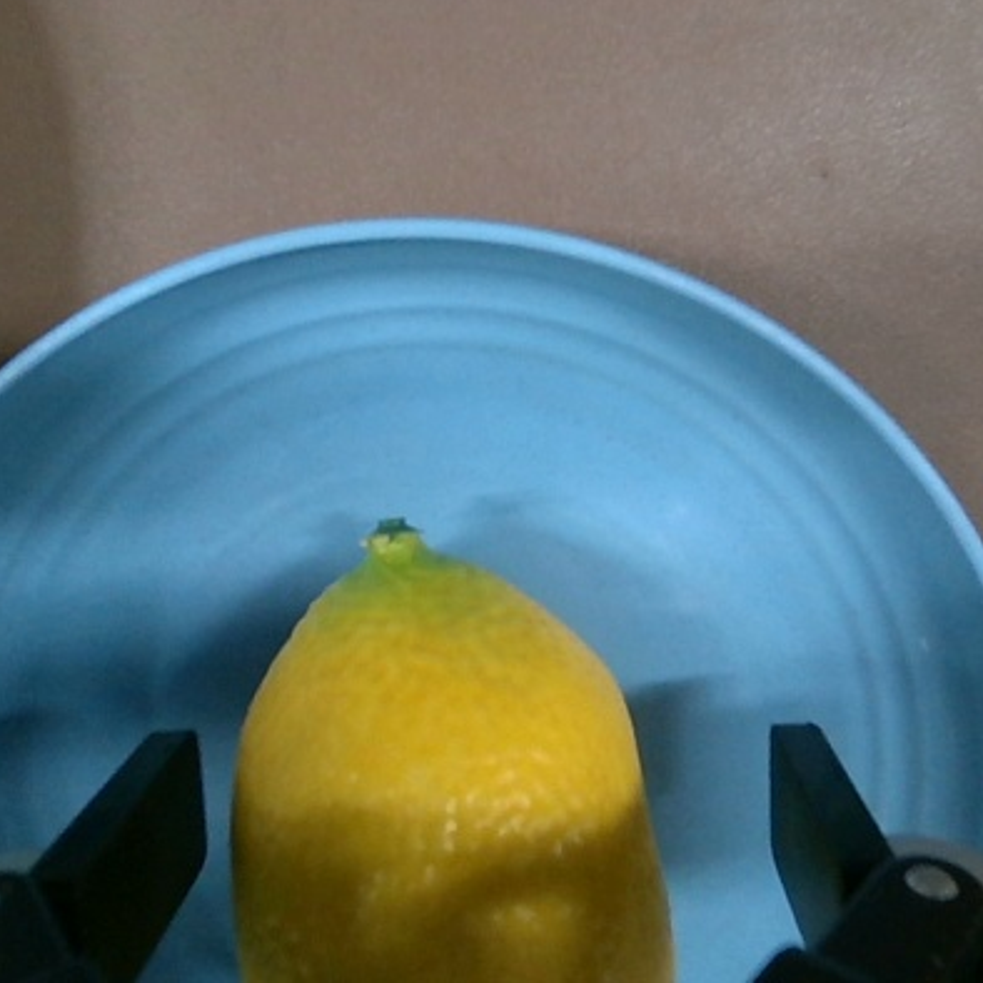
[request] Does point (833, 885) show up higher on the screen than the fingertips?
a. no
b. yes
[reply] a
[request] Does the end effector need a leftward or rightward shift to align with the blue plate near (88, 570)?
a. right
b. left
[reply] b
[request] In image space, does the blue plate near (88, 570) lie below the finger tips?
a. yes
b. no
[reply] b
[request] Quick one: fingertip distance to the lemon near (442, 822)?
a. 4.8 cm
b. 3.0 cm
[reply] a
